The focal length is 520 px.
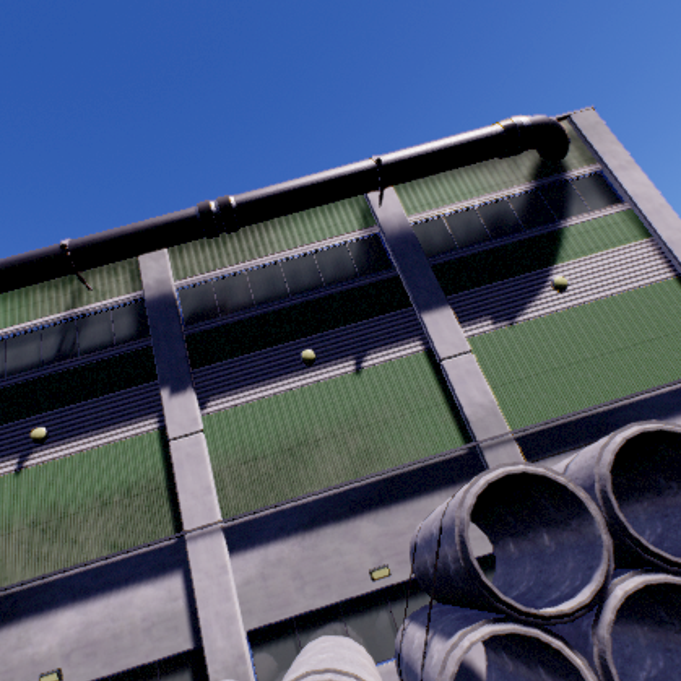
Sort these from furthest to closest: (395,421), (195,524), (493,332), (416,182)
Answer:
(416,182) > (493,332) > (395,421) > (195,524)

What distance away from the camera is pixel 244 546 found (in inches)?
523

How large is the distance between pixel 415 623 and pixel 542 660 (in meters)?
2.96

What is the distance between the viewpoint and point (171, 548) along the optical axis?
1325cm

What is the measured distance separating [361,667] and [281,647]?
4.89m

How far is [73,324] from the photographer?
16.1m

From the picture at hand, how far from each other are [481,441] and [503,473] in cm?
667

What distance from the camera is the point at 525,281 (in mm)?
16578

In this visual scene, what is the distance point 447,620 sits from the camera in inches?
334

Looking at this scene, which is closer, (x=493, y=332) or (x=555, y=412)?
(x=555, y=412)

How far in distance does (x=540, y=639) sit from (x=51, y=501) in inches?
488

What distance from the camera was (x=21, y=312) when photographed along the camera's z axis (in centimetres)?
1610

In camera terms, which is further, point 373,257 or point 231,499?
point 373,257

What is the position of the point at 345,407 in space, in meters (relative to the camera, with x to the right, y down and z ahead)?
(0.08, 1.86, 14.85)

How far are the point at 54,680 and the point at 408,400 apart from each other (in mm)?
11020

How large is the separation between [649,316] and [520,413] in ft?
16.7

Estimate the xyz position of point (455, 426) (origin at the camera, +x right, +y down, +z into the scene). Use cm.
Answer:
(309, 233, 1465)

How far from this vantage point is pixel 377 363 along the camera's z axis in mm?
15424

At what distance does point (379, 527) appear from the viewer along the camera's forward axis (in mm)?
13535

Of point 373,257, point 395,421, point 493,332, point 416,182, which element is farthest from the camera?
point 416,182

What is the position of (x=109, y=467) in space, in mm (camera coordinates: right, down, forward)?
(-6455, 3512, 14081)

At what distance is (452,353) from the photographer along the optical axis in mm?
15332

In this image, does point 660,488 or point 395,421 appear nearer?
point 660,488
